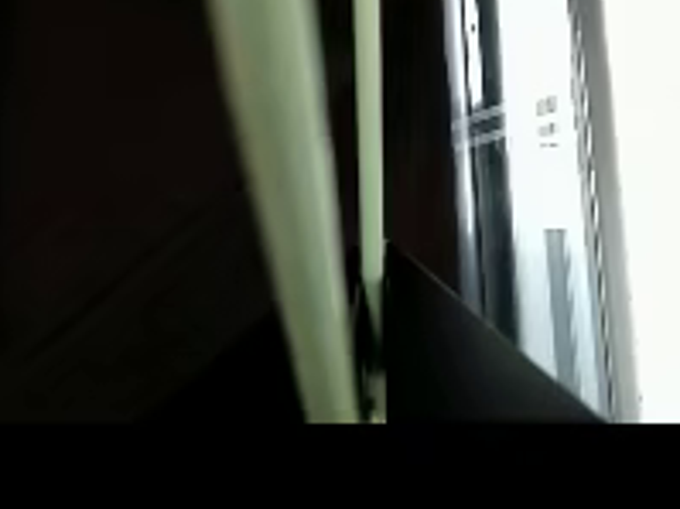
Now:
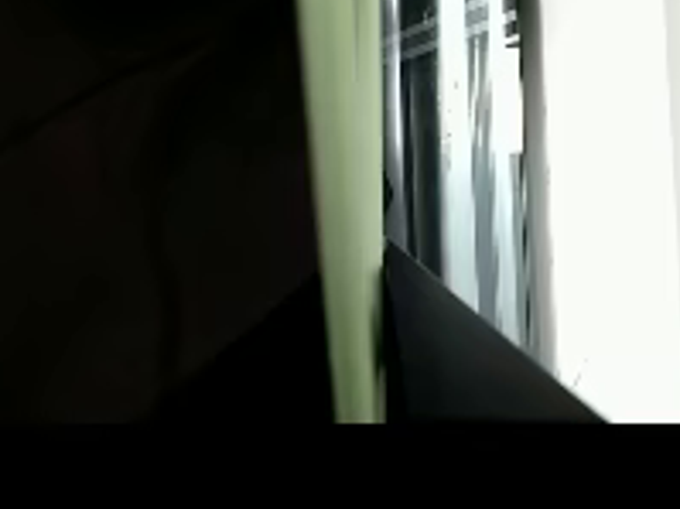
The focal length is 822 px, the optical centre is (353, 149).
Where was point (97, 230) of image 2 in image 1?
[171, 375]
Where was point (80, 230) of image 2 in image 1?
[153, 375]
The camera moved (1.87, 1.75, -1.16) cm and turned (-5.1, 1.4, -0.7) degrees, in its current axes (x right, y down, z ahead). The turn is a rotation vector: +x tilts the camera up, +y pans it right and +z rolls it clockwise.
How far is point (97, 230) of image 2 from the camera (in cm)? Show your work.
In image 1: (171, 375)
Lens distortion: small
Corrected for the turn = (171, 375) rotated by (5.1, -1.4, 0.7) degrees = (151, 297)
Disparity in y = 297 - 230 = 67 px
Pixels from centre = 297 - 149 = 148 px
Depth = (focal length * move down - pixels from centre * move ahead) / disparity = (822 * 1.75 - 148 * (-1.16)) / 67 = (1438.5 - (-171.68)) / 67 = 1610.18 / 67 = 24.0 cm
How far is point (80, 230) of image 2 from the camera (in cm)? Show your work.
In image 1: (153, 375)
Lens distortion: small
Corrected for the turn = (153, 375) rotated by (5.1, -1.4, 0.7) degrees = (134, 297)
Disparity in y = 297 - 230 = 67 px
Pixels from centre = 297 - 149 = 148 px
Depth = (focal length * move down - pixels from centre * move ahead) / disparity = (822 * 1.75 - 148 * (-1.16)) / 67 = (1438.5 - (-171.68)) / 67 = 1610.18 / 67 = 24.0 cm
